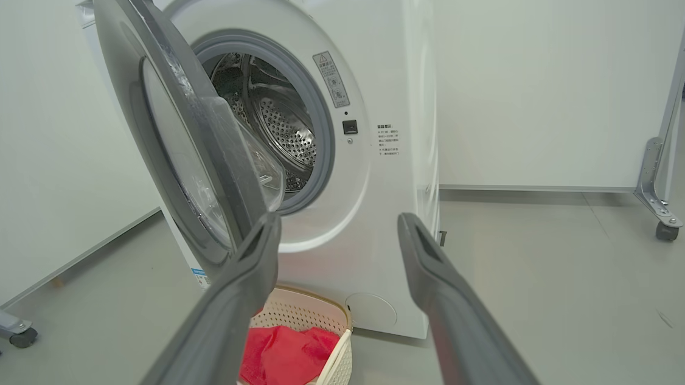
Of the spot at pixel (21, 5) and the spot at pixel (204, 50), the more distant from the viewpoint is the spot at pixel (21, 5).
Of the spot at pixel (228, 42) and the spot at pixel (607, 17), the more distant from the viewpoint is the spot at pixel (607, 17).
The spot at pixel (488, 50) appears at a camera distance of thirty-seven inches.
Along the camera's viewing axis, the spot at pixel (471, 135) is forty-one inches out.
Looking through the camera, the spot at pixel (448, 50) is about thirty-eight inches away.
